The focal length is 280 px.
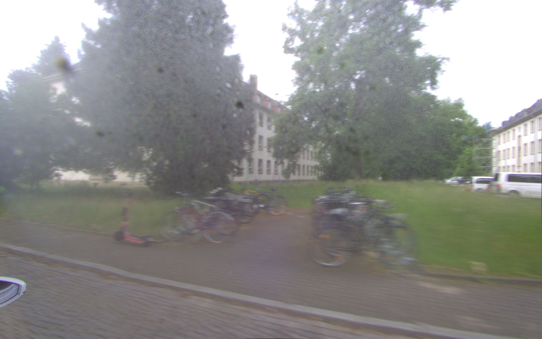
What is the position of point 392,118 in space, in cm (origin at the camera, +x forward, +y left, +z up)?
(2457, -1071, 476)

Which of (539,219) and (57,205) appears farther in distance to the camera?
(57,205)

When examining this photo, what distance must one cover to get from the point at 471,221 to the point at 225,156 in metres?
9.74

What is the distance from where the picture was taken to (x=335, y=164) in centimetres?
3532

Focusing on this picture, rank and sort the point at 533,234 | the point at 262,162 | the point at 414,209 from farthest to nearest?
the point at 262,162 → the point at 414,209 → the point at 533,234

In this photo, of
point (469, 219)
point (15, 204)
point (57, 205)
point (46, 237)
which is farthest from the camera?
point (15, 204)

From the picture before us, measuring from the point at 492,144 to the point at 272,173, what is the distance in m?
71.7

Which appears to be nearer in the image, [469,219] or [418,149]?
[469,219]

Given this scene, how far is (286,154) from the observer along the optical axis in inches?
1042

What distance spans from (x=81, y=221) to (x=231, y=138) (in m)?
6.94

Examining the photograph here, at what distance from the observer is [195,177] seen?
40.4 feet

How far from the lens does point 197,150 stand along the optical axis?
12.0 metres

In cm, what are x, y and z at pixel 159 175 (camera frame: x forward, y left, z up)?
(1521, 616, -1)

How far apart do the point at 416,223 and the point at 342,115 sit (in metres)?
21.0

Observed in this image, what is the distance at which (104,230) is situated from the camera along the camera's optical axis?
7.51 meters

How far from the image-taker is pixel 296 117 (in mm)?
25209

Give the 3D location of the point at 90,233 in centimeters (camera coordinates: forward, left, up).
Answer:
(747, 487, -152)

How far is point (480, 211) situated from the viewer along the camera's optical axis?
567 cm

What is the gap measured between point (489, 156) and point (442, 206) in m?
88.7

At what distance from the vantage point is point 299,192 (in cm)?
1913

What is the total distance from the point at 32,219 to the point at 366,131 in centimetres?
2177

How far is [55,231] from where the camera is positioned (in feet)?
25.7

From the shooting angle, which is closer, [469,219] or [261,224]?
[469,219]
